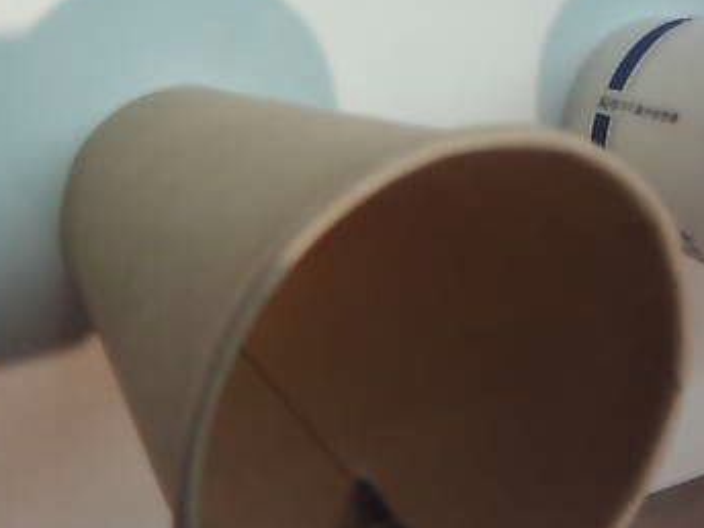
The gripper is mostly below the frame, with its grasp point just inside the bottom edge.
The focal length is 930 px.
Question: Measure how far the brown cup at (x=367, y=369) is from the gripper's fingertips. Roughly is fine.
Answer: 86 mm

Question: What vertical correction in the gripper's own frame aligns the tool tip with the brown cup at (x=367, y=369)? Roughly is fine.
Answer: down: 41 mm

